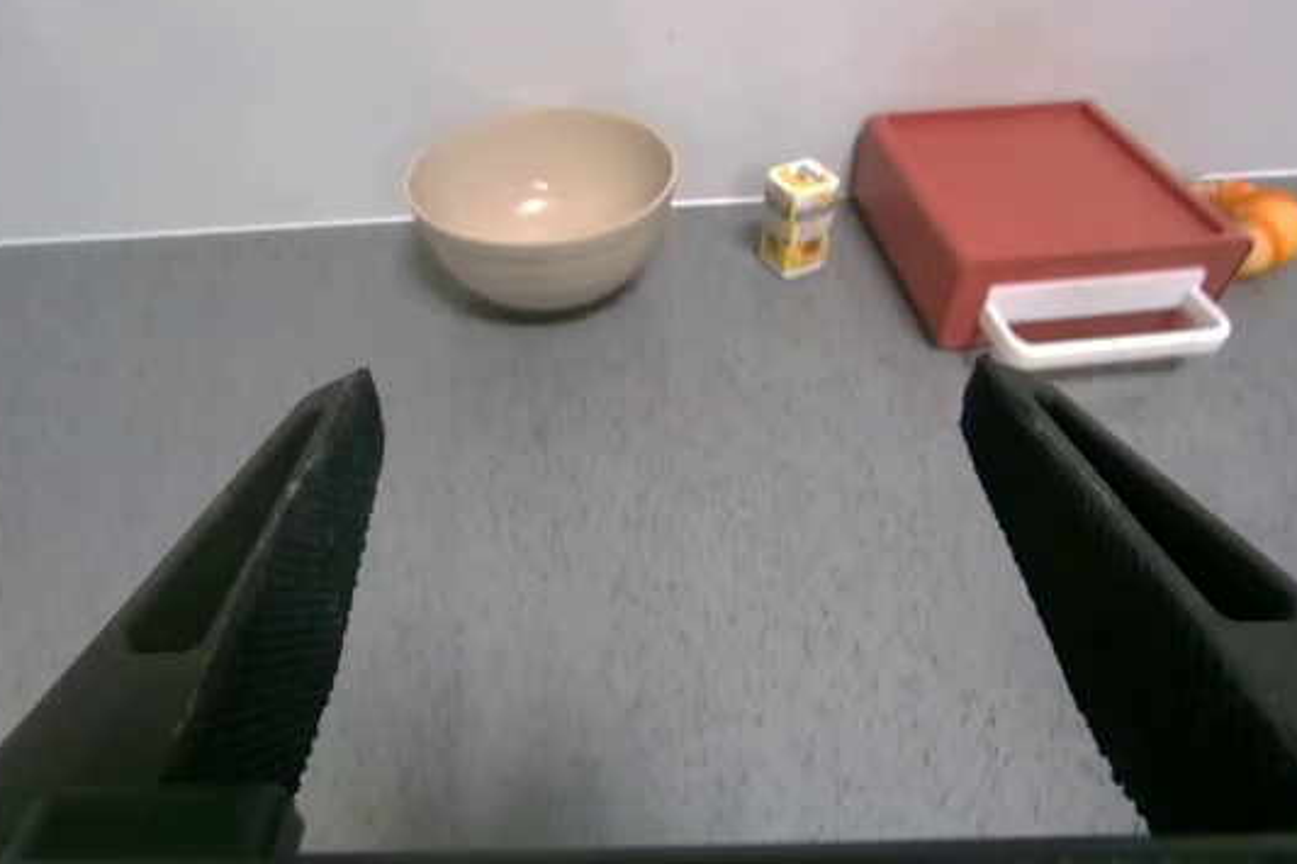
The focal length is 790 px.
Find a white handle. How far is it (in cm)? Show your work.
Location: (1164, 290)
Edge pixels: (985, 331), (1220, 310)
Size in pixels = sqrt((1220 - 985)^2 + (331 - 310)^2) = 236 px
True size ≈ 15.8 cm
Depth = focal length * true size / size in pixels = 790 * 15.8 / 236 = 52.9 cm
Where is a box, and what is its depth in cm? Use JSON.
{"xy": [1011, 195], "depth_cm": 57.1}
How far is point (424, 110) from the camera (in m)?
0.65
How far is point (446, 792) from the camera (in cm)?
36.7
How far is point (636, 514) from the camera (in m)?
0.47
